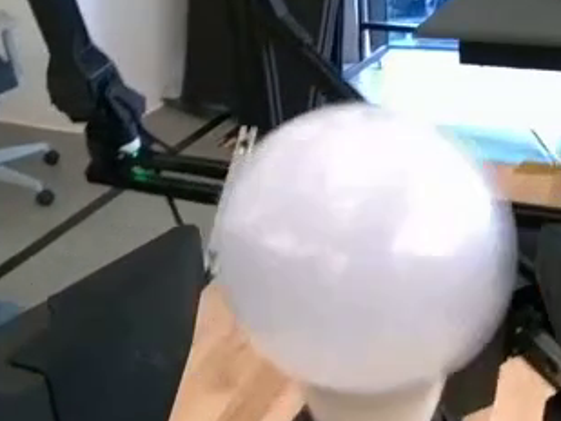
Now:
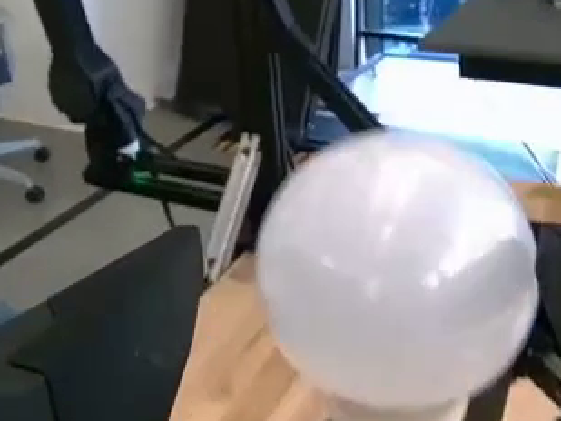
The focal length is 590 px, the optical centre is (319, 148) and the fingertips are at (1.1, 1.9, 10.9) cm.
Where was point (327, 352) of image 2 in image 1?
[293, 336]
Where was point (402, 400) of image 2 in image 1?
[373, 382]
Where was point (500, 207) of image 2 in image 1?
[468, 177]
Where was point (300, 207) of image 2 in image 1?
[256, 183]
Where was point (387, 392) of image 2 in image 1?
[357, 375]
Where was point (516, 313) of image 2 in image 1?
[489, 286]
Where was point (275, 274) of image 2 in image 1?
[232, 255]
